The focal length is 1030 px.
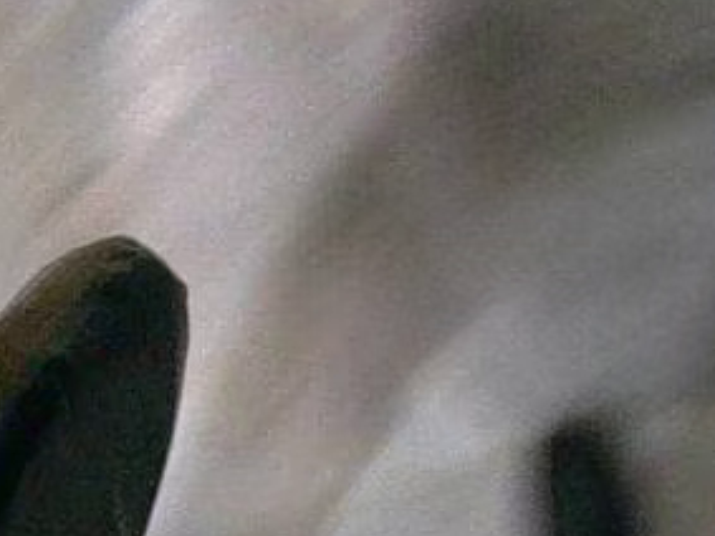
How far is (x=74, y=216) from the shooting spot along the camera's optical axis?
2.386ft

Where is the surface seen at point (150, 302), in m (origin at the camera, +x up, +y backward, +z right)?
(-0.003, -0.092, -0.018)

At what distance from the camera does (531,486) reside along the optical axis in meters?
0.627

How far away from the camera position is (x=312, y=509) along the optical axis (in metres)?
0.649

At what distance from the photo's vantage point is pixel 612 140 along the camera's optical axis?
0.733 m

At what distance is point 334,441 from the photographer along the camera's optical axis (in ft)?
2.146

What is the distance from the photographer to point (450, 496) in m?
0.636

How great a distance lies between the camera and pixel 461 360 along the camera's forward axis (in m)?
0.657

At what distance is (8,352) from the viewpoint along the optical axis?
3.10 inches

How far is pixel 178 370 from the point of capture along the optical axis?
3.96 inches
